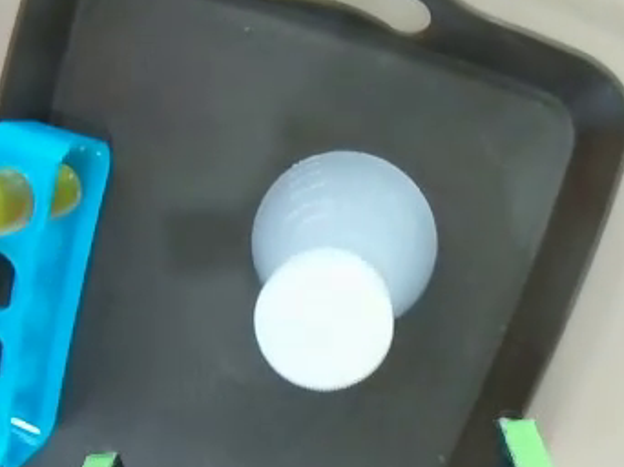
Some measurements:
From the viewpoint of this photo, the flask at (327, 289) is 16.9 centimetres away.
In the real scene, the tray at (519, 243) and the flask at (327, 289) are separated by 16.6 centimetres, point to point.
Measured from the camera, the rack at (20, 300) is 27.3 centimetres away.
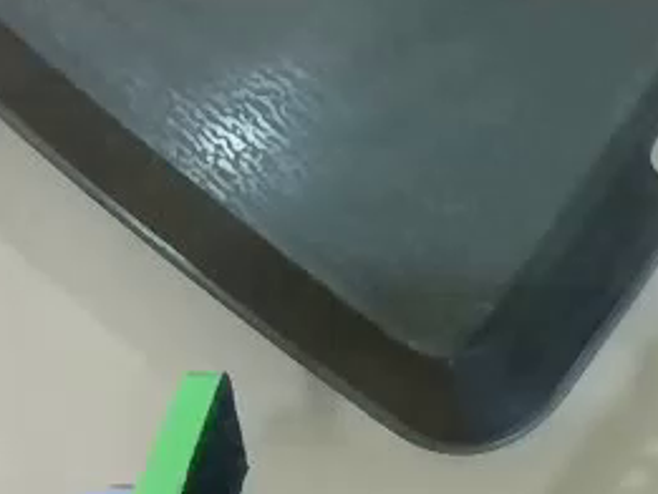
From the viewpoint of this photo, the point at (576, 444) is 26.1 centimetres away.
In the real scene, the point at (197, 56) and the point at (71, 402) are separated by 10.7 centimetres, point to point.
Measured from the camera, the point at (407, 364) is 25.1 centimetres away.
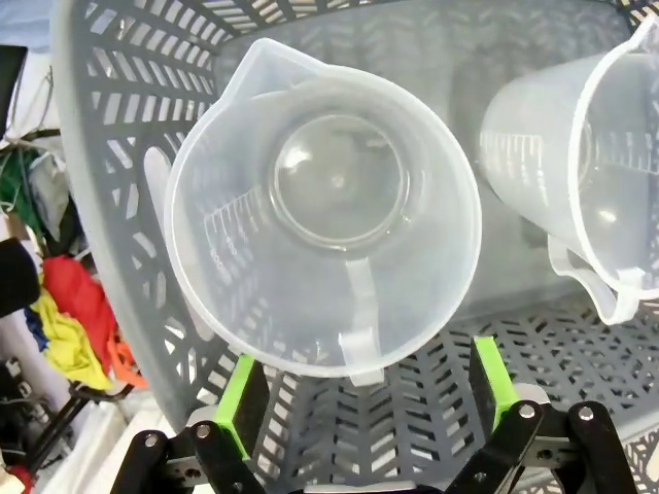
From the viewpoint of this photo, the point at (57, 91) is 8.8 centimetres away.
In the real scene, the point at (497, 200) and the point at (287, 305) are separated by 14.3 centimetres, point to point.
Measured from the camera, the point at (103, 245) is 10.4 centimetres away.
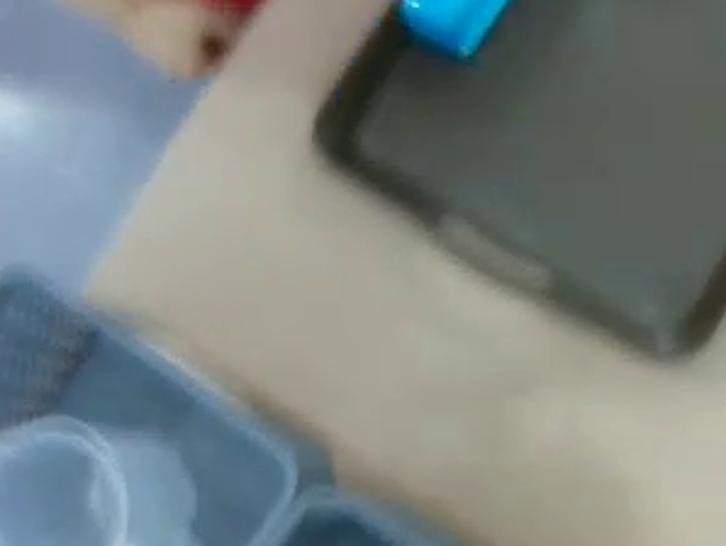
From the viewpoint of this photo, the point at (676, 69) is 55.4 centimetres away.
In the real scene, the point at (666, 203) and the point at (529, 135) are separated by 9.9 centimetres, point to point.
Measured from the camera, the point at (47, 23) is 179.1 centimetres away.
